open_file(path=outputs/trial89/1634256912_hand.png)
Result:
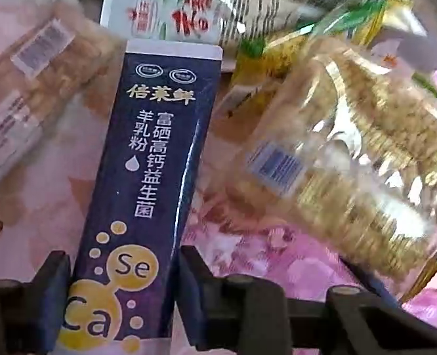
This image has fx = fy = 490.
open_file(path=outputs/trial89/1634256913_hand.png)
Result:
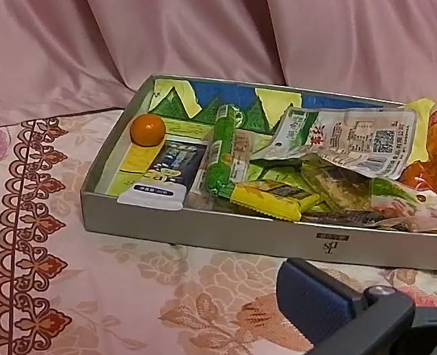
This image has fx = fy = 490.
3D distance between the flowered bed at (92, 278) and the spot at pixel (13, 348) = 3.0 in.
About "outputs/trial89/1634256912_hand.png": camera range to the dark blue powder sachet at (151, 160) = 6.1 in.
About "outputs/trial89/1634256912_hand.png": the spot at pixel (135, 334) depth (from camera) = 5.0 in.
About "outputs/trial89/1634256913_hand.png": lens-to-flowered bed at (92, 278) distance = 12.5 in.
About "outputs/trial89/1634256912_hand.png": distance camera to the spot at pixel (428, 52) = 13.6 in.
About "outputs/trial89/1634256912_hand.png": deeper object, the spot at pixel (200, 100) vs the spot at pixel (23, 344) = The spot at pixel (200, 100).
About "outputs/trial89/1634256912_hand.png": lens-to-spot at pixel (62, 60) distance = 8.3 in.
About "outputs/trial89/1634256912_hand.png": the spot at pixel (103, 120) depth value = 9.4 in.
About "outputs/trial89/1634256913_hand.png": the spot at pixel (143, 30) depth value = 23.5 in.
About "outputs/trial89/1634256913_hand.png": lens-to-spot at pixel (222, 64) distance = 25.3 in.
